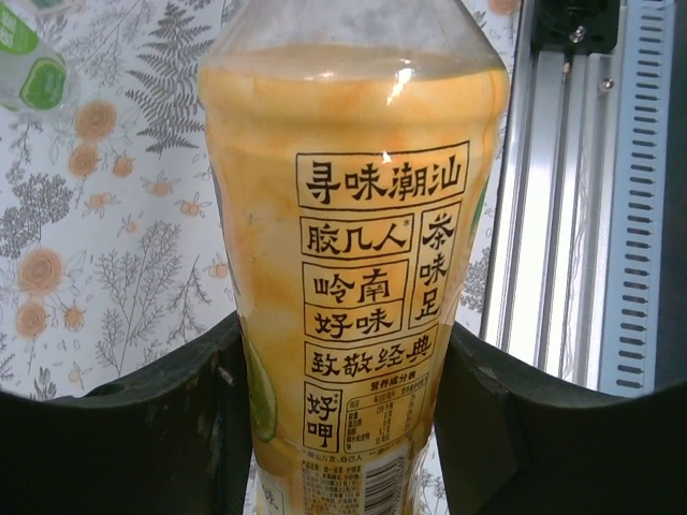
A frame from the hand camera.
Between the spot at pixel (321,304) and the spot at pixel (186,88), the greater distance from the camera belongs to the spot at pixel (186,88).
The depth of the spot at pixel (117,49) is 403mm.
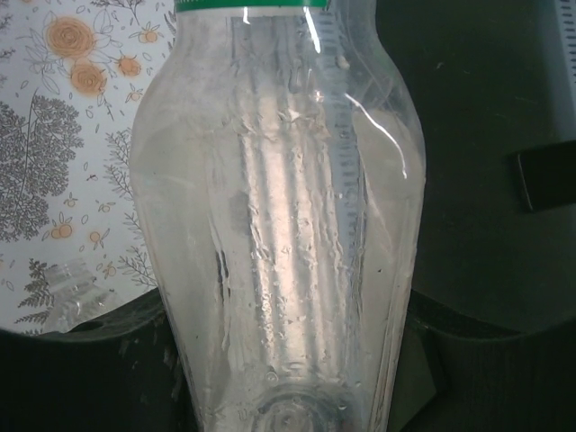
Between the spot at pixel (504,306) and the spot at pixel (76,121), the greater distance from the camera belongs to the spot at pixel (504,306).
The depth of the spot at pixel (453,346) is 62mm.
